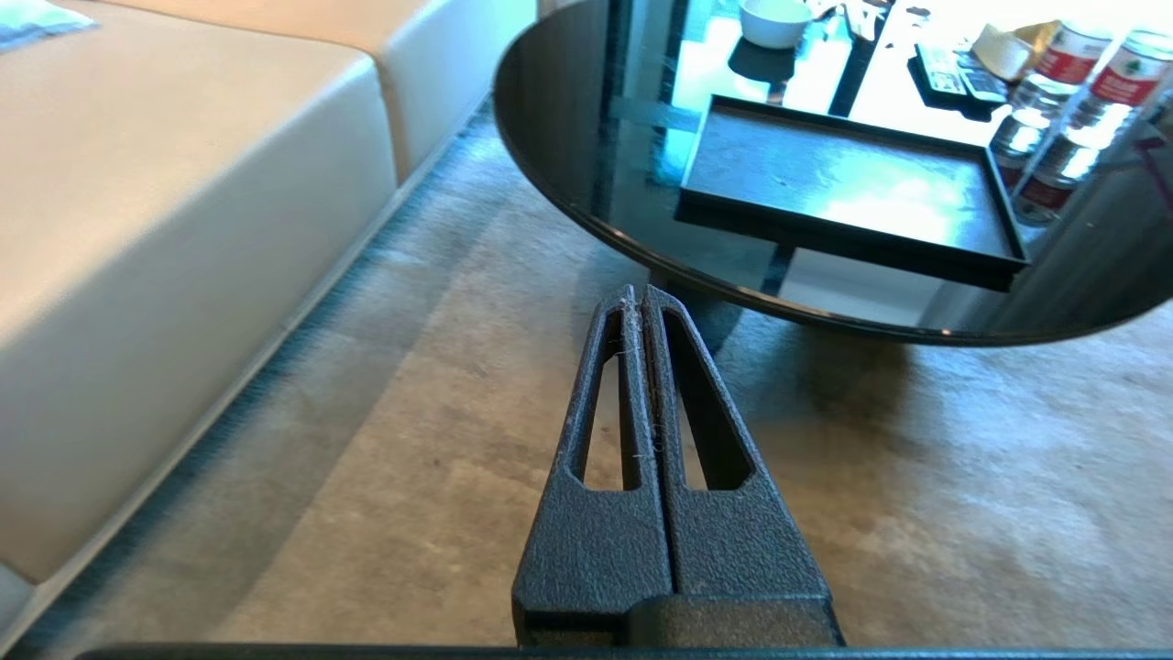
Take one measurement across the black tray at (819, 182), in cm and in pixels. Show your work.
Physical size: about 35.2 cm
Edge pixels: (691, 155), (1012, 223)
Size in pixels = sqrt((1012 - 691)^2 + (223 - 155)^2) = 328 px
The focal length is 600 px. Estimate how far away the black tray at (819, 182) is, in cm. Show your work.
Depth = focal length * physical size / size in pixels = 600 * 35.2 / 328 = 64.4 cm
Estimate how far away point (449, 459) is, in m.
0.913
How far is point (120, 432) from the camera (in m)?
0.641
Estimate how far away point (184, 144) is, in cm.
70.1
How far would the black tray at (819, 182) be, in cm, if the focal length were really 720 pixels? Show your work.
Depth = focal length * physical size / size in pixels = 720 * 35.2 / 328 = 77.3 cm
